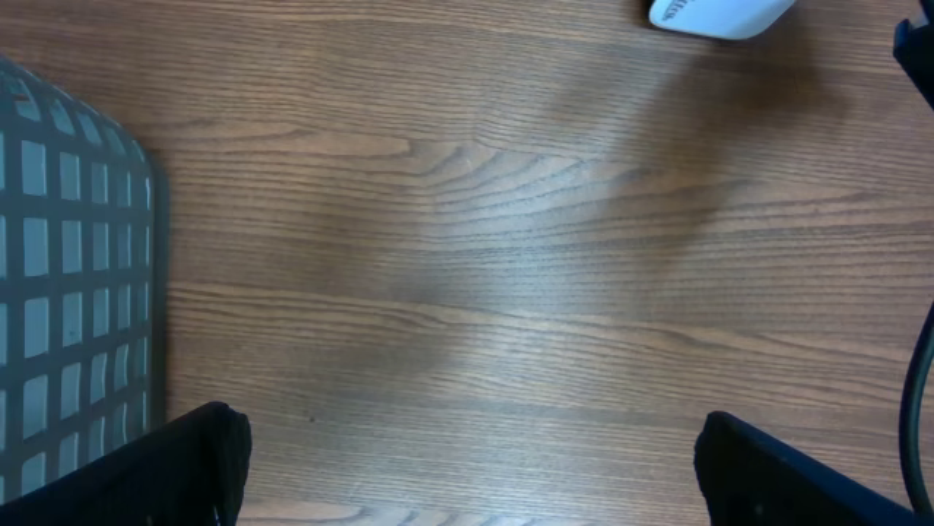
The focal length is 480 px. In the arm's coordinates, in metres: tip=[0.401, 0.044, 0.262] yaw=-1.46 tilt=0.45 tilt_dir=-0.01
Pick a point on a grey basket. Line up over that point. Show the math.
Grey basket: pixel (82, 181)
Spot straight below the gripper: (448, 304)
Error right in the image ≈ -0.187 m
Error up in the image ≈ 0.072 m
Image right, in the arm's axes = (cos(yaw), sin(yaw)) = (cos(-1.46), sin(-1.46)) = (0.111, -0.994)
Image up, in the arm's axes = (-sin(yaw), cos(yaw)) = (0.994, 0.111)
Move = error right × image right + error up × image up = -0.187 × (0.111, -0.994) + 0.072 × (0.994, 0.111) = (0.051, 0.194) m
Goal = tip + move = (0.401, 0.044) + (0.051, 0.194) = (0.452, 0.238) m
Distance to move = √(0.051² + 0.194²) = 0.201 m
Lined up before moving (within 0.02 m)? 0.201 ≥ 0.02, so no
